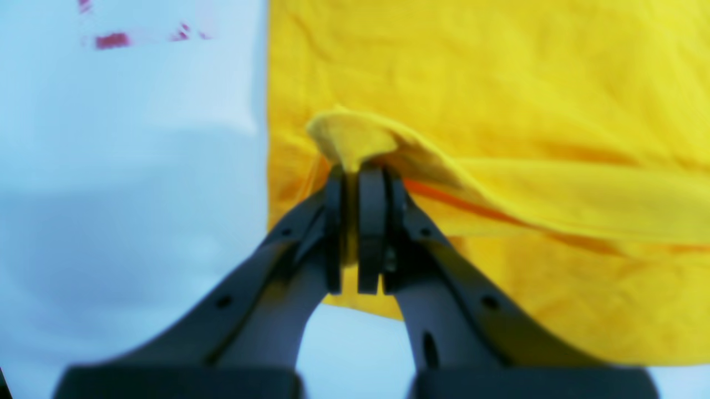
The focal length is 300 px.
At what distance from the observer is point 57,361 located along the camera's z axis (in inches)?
7.47

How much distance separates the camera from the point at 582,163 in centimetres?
14.4

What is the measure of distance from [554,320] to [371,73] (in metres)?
0.16

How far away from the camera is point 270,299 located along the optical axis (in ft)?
0.22

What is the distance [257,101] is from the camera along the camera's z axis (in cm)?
16.2

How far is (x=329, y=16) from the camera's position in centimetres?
15.2

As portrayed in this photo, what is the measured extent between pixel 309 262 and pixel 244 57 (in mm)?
129

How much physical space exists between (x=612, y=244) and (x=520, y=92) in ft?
0.30

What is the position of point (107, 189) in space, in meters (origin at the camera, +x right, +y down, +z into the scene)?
(-0.149, -0.008, 0.175)

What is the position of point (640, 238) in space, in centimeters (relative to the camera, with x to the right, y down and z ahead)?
(13.8, 1.8, 14.7)

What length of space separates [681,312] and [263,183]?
235 millimetres

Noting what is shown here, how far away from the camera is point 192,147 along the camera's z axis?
168 mm

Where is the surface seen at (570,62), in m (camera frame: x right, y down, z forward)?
(0.104, -0.070, 0.148)

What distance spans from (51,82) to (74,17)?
40mm

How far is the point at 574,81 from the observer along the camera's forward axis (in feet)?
0.49

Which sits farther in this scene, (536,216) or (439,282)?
(536,216)

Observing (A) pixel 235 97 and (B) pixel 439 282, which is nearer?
(B) pixel 439 282

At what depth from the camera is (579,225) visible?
14.7 centimetres

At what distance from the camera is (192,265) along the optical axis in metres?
0.17

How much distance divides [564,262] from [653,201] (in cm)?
4.8
